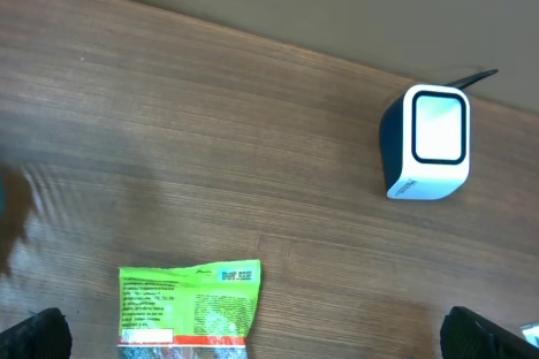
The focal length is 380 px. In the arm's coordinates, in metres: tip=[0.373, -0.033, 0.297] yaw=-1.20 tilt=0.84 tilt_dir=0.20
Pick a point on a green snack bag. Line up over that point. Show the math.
Green snack bag: at (189, 305)
Going straight down, the gripper lands at: (198, 337)
Error right in the picture ≈ -0.010 m
Error up in the picture ≈ 0.029 m
Picture right, in the arm's axes = (cos(yaw), sin(yaw)) = (cos(-1.20), sin(-1.20)) = (0.362, -0.932)
Picture up, in the arm's axes = (-sin(yaw), cos(yaw)) = (0.932, 0.362)
Move = error right × picture right + error up × picture up = -0.010 × (0.362, -0.932) + 0.029 × (0.932, 0.362) = (0.023, 0.020) m
Goal = tip + move = (0.373, -0.033) + (0.023, 0.020) = (0.396, -0.013) m
Distance to move = √(0.023² + 0.020²) = 0.030 m
Already lined up (within 0.02 m)? 0.030 ≥ 0.02, so no
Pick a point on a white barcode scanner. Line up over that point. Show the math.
White barcode scanner: at (424, 124)
Going straight down, the gripper lands at: (198, 337)
Error right in the picture ≈ 0.240 m
Error up in the picture ≈ 0.231 m
Picture right, in the arm's axes = (cos(yaw), sin(yaw)) = (cos(-1.20), sin(-1.20)) = (0.362, -0.932)
Picture up, in the arm's axes = (-sin(yaw), cos(yaw)) = (0.932, 0.362)
Move = error right × picture right + error up × picture up = 0.240 × (0.362, -0.932) + 0.231 × (0.932, 0.362) = (0.302, -0.140) m
Goal = tip + move = (0.373, -0.033) + (0.302, -0.140) = (0.675, -0.173) m
Distance to move = √(0.302² + (-0.140)²) = 0.333 m
Already lined up (within 0.02 m)? 0.333 ≥ 0.02, so no
